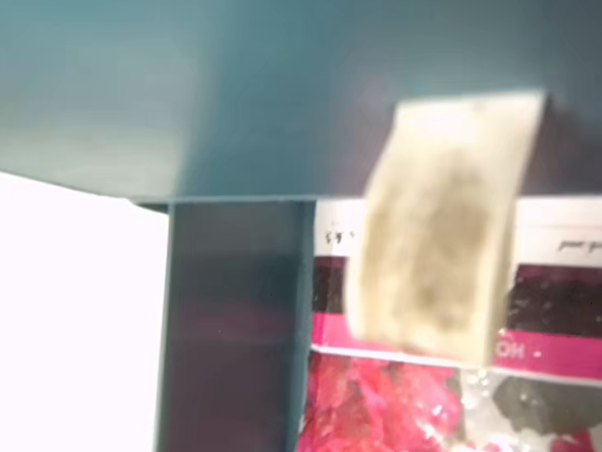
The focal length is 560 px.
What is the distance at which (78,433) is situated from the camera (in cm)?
33.7

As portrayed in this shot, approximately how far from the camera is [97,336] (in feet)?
1.13

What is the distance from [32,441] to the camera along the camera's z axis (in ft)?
1.16

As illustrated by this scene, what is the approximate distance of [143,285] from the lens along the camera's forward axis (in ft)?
1.09

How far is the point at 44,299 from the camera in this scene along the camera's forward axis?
37.4 cm
